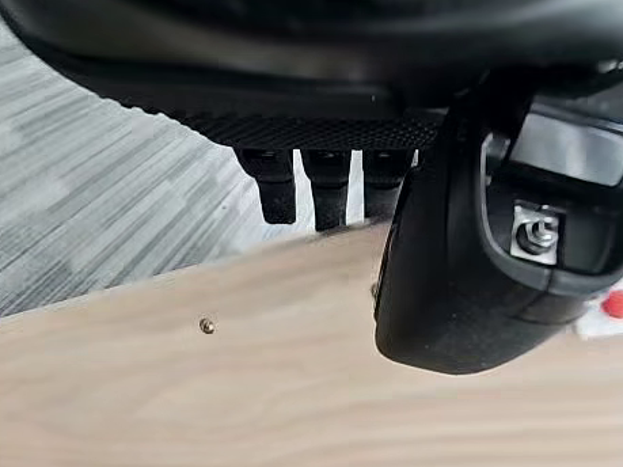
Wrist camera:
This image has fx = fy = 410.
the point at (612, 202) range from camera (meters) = 0.05
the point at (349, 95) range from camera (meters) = 0.06
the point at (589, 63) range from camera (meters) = 0.05
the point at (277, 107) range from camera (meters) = 0.07
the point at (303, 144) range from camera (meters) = 0.09
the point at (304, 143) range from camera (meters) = 0.09
